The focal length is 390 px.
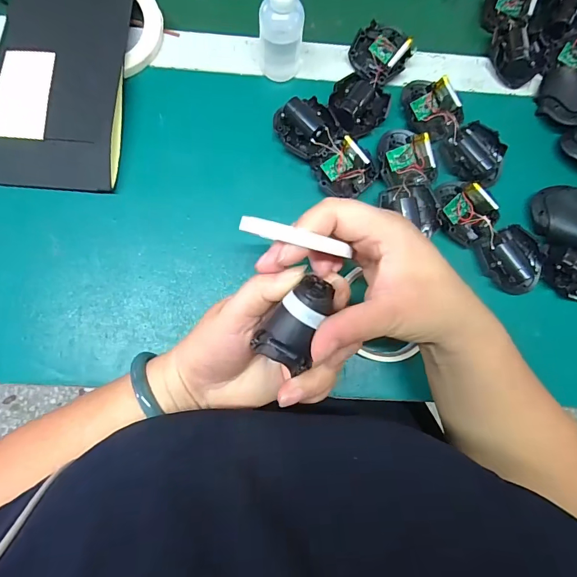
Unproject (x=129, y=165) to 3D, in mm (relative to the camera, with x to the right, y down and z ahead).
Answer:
(-144, -112, 351)

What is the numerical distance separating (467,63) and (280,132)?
20.5 centimetres

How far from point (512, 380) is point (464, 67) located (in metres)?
0.31

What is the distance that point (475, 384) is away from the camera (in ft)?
0.82

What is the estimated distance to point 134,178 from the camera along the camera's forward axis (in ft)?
1.16

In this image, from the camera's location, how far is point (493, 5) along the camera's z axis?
394 millimetres

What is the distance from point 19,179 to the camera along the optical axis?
338mm

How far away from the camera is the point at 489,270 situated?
0.34 meters

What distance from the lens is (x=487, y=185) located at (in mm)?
371

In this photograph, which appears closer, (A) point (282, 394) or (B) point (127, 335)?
(A) point (282, 394)

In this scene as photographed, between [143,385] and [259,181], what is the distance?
0.681ft

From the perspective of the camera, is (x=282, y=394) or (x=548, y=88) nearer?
(x=282, y=394)

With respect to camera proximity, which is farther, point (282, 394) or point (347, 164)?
point (347, 164)

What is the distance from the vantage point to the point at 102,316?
33.3 centimetres

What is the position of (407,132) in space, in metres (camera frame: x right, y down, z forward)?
(0.111, -0.146, 0.361)

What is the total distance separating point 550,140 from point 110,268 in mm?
439

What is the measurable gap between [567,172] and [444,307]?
266 millimetres

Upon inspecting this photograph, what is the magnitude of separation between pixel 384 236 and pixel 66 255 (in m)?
0.28

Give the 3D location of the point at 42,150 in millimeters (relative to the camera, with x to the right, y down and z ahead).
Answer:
(-212, -119, 333)

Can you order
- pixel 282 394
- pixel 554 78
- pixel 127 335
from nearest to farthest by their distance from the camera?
pixel 282 394, pixel 127 335, pixel 554 78

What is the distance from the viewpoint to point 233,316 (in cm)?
23.6

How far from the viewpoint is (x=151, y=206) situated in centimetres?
35.0

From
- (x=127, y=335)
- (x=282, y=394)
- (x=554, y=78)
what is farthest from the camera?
(x=554, y=78)
